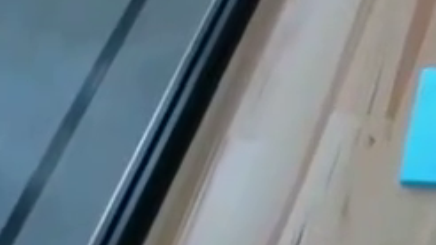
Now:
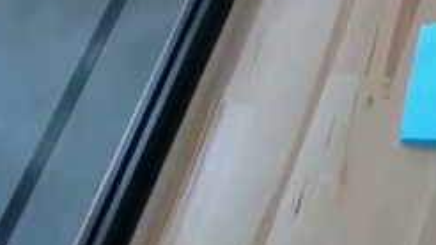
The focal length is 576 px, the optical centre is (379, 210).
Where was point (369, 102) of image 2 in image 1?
[370, 141]
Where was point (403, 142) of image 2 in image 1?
[402, 183]
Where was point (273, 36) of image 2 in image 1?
[279, 74]
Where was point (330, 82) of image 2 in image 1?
[333, 121]
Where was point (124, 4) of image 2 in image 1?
[129, 31]
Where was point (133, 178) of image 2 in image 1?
[136, 209]
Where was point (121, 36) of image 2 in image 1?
[124, 62]
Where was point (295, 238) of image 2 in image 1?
out of view
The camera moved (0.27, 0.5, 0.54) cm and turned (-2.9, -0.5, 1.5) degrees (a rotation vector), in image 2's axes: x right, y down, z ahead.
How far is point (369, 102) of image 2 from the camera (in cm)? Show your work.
Same point in image 1: (370, 141)
Lens distortion: small
With the camera's turn undone = (370, 141) rotated by (2.9, 0.5, -1.5) degrees = (373, 111)
Shift in y = 111 - 102 = 9 px, too small to triangulate
Estimated depth: about 33.7 cm
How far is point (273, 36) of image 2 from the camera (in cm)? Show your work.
Same point in image 1: (279, 74)
Lens distortion: small
With the camera's turn undone = (279, 74) rotated by (2.9, 0.5, -1.5) degrees = (279, 46)
Shift in y = 46 - 36 = 10 px
Pixels from centre = 46 - 210 = -164 px
Depth = (focal length * move down - pixels from centre * move ahead) / shift = (576 * 0.5 - (-164) * 0.54) / 10 = (288 - (-88.56)) / 10 = 376.56 / 10 = 37.7 cm
